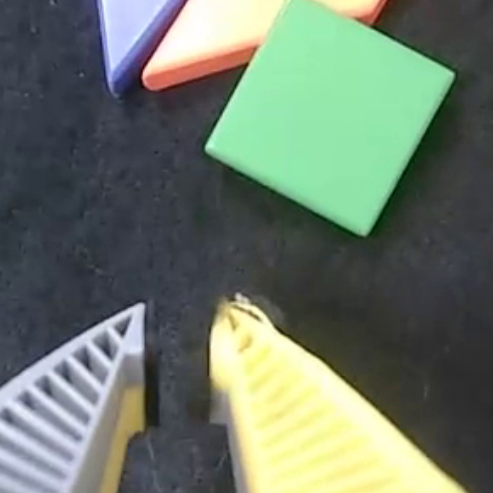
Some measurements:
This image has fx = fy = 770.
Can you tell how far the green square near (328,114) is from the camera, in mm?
144 mm.

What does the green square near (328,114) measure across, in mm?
34 mm.

